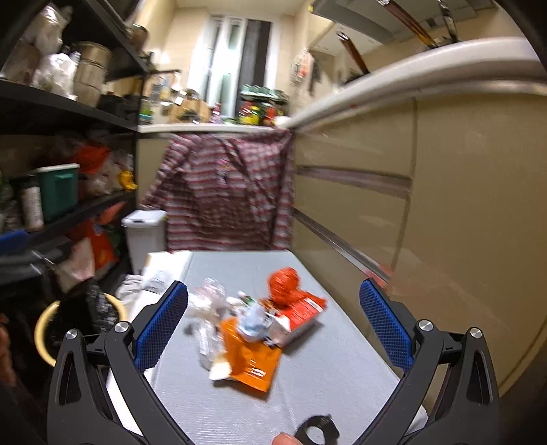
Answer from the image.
* **lens-to-spot at pixel (236,106) distance:** 1574 mm
* **extra camera distance the spot at pixel (324,58) compared to the spot at pixel (376,176):** 772 mm
* **lens-to-spot at pixel (390,253) distance:** 340 mm
* **3D distance between the spot at pixel (236,106) and the spot at pixel (390,253):** 1704 mm
* **the spot at pixel (390,156)-to-spot at pixel (224,128) depth gap:** 729 mm
* **the spot at pixel (165,211) camera distance:** 1071 mm
* **straight-line distance the spot at pixel (224,128) to the spot at pixel (165,211):** 564 mm
